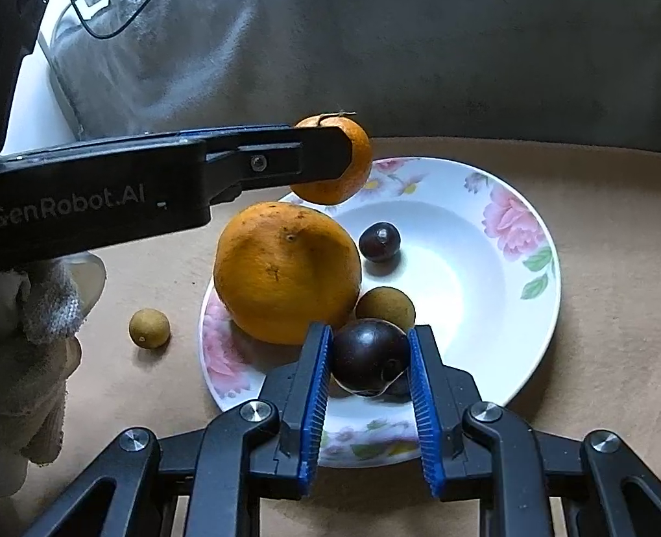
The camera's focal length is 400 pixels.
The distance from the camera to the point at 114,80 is 0.363 m.
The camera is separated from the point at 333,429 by 0.154 m.
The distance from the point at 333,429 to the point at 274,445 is 0.083 m.
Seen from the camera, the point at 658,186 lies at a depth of 0.179 m.
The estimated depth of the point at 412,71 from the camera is 0.228 m.
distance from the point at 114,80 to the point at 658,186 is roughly 0.505 m
